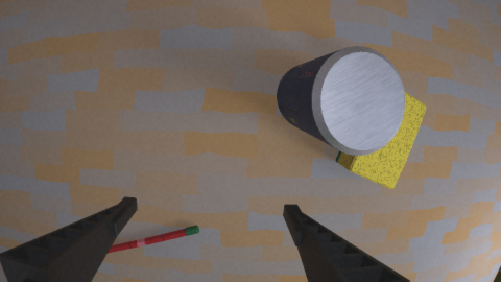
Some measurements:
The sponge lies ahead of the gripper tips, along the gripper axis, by 7.8 cm.
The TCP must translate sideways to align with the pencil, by 6.9 cm left.
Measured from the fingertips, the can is 10.3 cm away.
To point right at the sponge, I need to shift 17.4 cm right and 1.7 cm up.
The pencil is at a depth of 28.6 cm.
